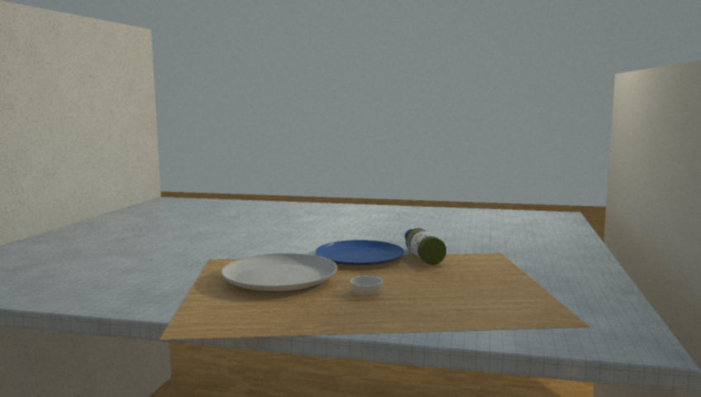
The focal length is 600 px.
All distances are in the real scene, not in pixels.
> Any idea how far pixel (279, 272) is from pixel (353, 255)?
18.3 centimeters
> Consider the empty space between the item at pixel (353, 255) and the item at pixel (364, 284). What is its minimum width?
10.5 centimeters
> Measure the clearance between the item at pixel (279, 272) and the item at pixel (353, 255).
1.7 centimeters
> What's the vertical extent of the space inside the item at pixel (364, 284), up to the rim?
1.5 centimeters
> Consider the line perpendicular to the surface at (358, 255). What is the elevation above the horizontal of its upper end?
90°
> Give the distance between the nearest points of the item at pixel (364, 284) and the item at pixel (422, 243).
16.2 centimeters
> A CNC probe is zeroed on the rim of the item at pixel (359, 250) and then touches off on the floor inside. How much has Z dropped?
1.0 centimeters
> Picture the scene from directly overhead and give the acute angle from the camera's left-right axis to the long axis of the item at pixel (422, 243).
77°
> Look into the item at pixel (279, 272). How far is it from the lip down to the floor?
1.6 centimeters
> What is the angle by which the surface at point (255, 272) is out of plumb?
90°
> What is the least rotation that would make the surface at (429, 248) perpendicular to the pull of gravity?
90°
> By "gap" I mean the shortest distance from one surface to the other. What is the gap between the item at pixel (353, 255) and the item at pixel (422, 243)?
1.0 centimeters
